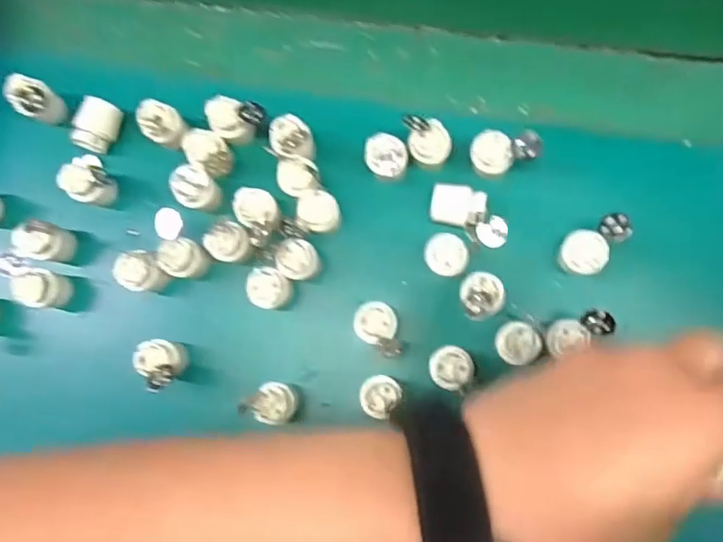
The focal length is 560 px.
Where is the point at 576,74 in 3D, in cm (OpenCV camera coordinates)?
(12.1, -11.0, 31.9)

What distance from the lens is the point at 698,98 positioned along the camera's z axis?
30.3 cm

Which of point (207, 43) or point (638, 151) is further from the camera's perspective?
point (207, 43)

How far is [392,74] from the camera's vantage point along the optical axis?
33.1cm

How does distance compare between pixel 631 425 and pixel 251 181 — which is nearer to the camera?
pixel 631 425

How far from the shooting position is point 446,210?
299mm

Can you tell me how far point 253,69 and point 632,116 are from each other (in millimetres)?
220

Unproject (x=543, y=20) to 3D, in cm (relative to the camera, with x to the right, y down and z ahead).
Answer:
(11.9, -16.3, 37.2)

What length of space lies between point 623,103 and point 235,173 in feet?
0.732

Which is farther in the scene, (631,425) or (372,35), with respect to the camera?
(372,35)

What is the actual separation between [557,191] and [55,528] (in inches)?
11.56

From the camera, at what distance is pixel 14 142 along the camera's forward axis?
36.6cm

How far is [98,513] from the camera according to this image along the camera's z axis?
225mm

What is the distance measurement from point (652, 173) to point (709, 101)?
0.045m

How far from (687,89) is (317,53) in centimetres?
20.9

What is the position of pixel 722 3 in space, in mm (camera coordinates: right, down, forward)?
(224, -165, 350)

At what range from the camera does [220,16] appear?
351mm

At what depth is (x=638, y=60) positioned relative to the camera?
0.312 meters

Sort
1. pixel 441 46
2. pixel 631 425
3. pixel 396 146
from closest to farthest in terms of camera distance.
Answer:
pixel 631 425
pixel 396 146
pixel 441 46

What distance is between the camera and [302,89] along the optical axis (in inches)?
13.25

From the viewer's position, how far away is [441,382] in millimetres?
277

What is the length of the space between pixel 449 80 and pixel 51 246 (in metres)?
0.242

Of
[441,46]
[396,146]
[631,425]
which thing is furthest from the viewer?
[441,46]
